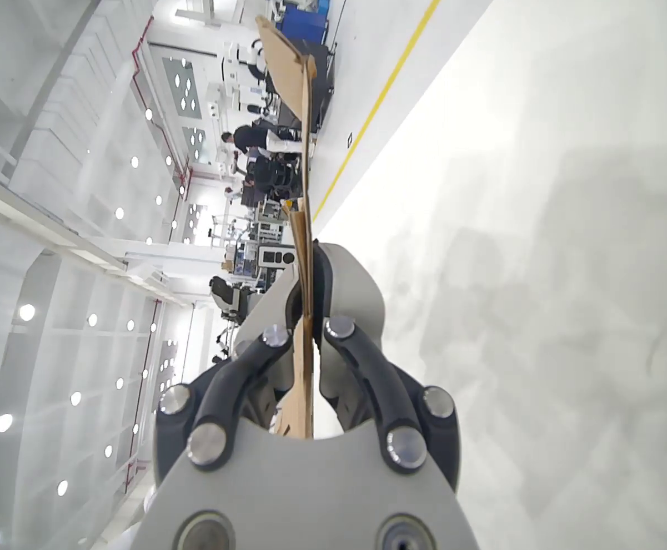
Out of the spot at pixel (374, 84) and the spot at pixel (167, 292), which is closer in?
spot at pixel (374, 84)
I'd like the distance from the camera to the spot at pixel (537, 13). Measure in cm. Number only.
17
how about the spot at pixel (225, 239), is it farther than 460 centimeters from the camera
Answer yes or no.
yes
